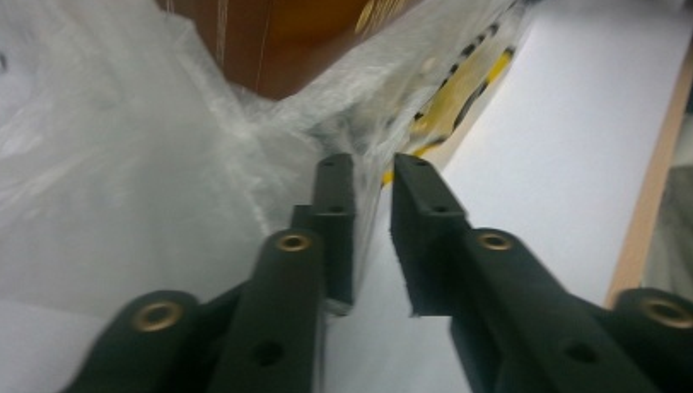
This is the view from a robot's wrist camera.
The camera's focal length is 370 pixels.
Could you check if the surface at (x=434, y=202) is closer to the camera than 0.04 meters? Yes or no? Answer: no
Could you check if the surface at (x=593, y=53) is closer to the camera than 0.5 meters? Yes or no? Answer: yes
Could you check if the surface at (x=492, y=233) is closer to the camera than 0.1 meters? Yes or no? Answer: yes
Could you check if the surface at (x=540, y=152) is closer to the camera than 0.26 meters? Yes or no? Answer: yes
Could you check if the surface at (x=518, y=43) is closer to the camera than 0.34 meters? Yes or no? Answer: yes
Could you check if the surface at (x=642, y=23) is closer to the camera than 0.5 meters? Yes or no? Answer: yes
